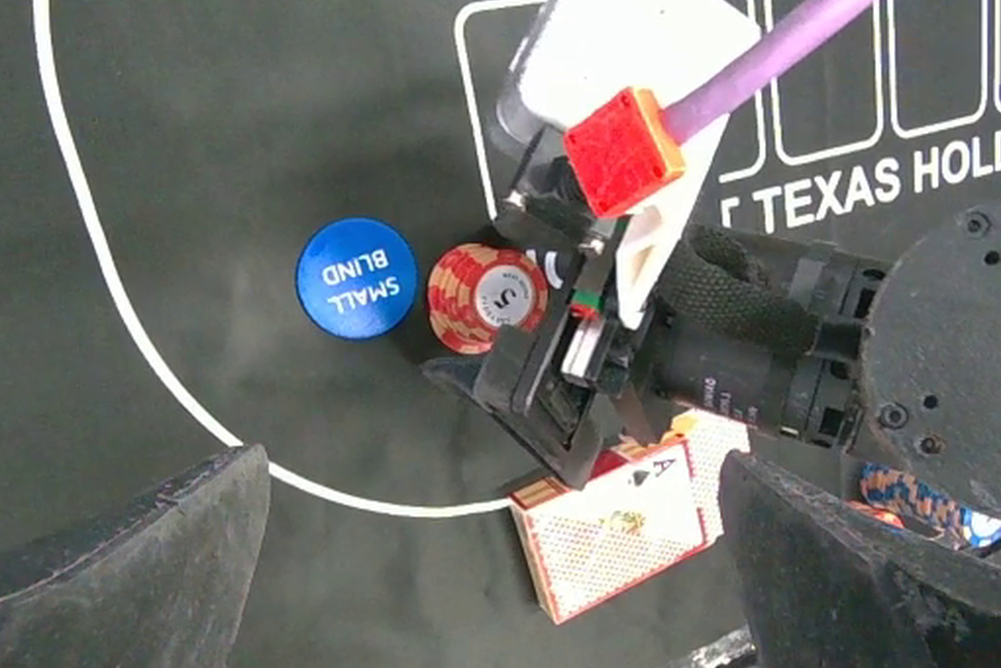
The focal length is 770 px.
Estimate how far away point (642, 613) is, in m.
0.418
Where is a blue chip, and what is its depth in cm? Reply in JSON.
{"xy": [356, 268], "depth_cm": 31.3}
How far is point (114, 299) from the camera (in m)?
0.285
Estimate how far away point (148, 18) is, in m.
0.269
